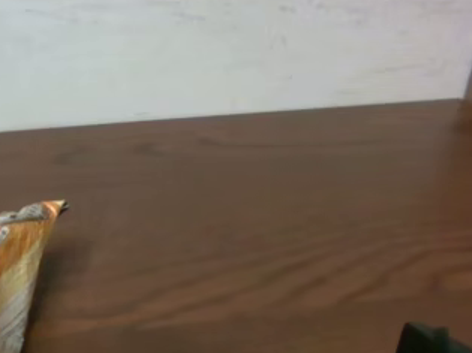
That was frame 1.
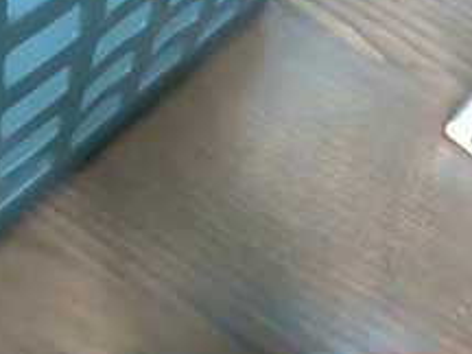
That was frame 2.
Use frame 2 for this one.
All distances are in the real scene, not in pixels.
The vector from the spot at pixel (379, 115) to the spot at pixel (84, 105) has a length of 17.1 centimeters.
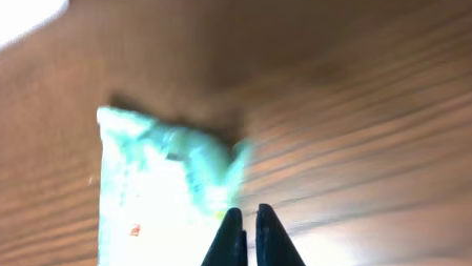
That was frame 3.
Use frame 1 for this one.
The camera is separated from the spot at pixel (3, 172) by 46.2 centimeters.
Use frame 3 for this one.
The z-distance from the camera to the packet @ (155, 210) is 16.3 centimeters.
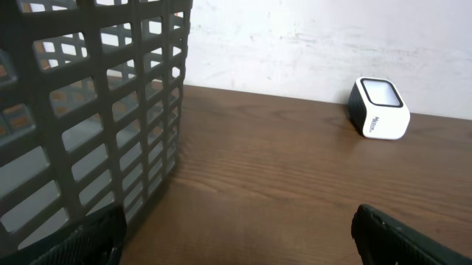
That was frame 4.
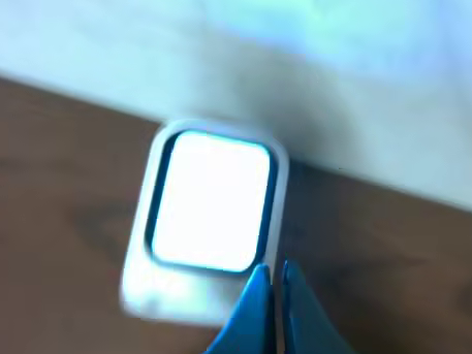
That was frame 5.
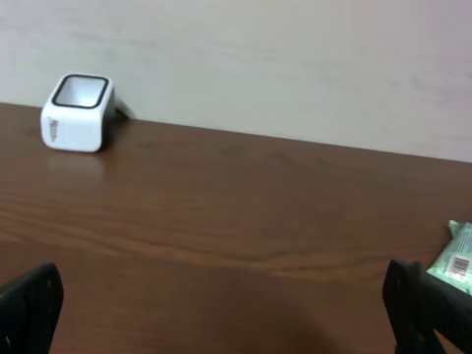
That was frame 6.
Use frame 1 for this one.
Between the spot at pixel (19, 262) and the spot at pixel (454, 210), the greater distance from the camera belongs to the spot at pixel (454, 210).
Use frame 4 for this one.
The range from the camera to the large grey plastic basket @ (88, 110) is 13.0 centimeters.
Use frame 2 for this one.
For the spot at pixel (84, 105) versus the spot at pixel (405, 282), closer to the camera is the spot at pixel (84, 105).
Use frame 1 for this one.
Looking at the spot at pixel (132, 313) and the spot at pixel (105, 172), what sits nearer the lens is the spot at pixel (132, 313).
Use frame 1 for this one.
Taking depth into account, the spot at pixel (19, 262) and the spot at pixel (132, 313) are 9.1 centimeters apart.
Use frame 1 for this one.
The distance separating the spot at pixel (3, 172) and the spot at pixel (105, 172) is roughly 10.5 centimeters.
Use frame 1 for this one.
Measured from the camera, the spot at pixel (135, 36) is 54.0 centimeters away.
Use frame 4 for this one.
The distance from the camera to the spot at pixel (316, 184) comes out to 34.8 centimeters.
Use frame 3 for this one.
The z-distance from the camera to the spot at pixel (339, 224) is 15.4 centimeters.
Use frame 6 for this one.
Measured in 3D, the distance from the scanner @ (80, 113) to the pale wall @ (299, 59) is 36.7 centimeters.
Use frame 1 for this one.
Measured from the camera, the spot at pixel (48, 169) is 47.4 centimeters away.
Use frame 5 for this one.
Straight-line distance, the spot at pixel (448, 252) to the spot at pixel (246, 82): 24.8 centimeters.
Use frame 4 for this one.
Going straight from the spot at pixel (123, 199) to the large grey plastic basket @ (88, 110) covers 9.4 centimeters.
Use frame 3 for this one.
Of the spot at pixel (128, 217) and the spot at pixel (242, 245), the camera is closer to the spot at pixel (242, 245).
